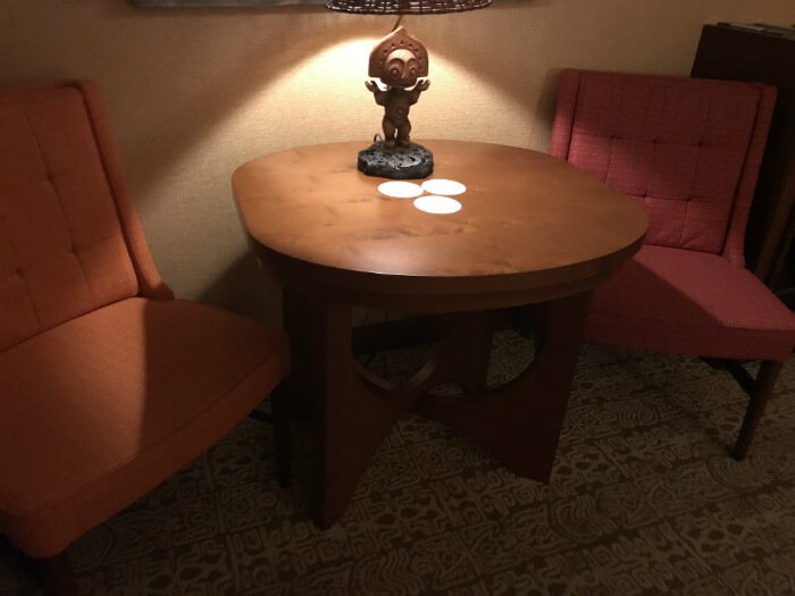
(1) For a two-finger grasp, how wide is the carved tiki figure at (x=398, y=82) in centimeters?
Solution: about 13 cm
(2) Across, is the chair backrest at (x=669, y=149) bigger than 80 cm?
Solution: no
(3) how long is the white coaster at (x=437, y=204) actually, not in the image
Report lengths in centimeters.
Solution: about 9 cm
(4) Longest side of the carved tiki figure at (x=398, y=82) — how long in centimeters?
Solution: about 25 cm
(5) How long is the wooden table top at (x=423, y=246) in reality in centimeters?
Solution: about 77 cm
